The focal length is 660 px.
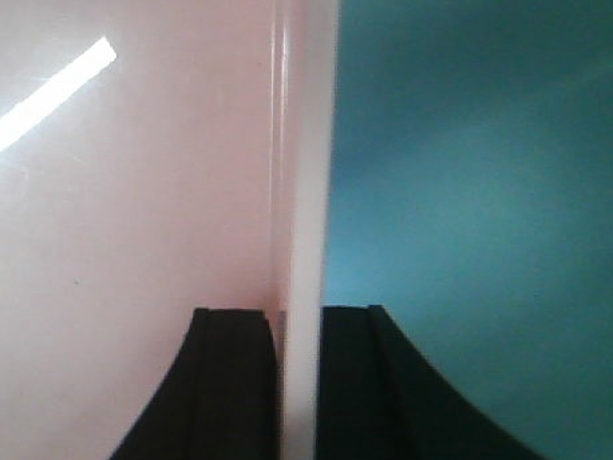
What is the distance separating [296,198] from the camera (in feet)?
0.513

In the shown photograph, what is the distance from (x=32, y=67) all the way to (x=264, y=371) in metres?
0.101

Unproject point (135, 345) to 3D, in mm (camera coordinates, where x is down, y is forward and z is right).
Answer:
(28, 162, -41)

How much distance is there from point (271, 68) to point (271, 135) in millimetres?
16

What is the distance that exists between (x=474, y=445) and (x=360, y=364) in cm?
2.1

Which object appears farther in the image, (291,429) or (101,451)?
(101,451)

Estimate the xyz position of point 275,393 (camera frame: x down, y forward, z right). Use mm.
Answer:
(21, 88, -4)

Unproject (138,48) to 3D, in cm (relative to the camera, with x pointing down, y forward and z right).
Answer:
(-4.4, 15.5, -4.0)

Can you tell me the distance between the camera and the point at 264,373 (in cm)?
9.1

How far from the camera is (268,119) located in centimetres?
15.8

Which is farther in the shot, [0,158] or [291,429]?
[0,158]

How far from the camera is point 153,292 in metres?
0.164

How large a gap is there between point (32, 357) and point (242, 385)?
0.330 feet

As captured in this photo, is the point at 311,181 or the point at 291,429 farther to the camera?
the point at 311,181

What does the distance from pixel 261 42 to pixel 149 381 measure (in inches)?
3.37

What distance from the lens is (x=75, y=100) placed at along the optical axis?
15.7cm

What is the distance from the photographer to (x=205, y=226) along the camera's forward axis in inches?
6.40

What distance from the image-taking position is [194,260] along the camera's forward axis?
0.163m

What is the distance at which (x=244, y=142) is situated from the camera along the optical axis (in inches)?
6.27

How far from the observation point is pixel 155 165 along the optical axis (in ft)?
0.534
